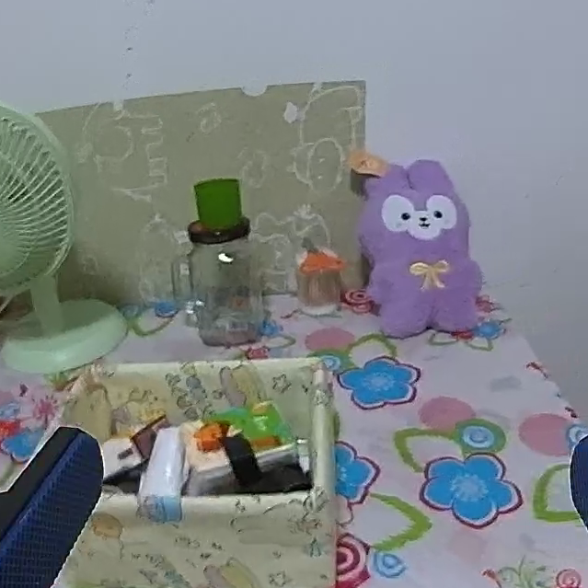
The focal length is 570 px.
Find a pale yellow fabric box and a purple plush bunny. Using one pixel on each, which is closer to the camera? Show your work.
Pale yellow fabric box: pixel (235, 541), depth ~ 30.5 cm
Purple plush bunny: pixel (413, 221), depth ~ 65.9 cm
Compare the depths: 30.5 < 65.9
Closer: pale yellow fabric box
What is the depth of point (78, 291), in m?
0.768
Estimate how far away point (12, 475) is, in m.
0.436
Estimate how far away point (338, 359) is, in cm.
61.5
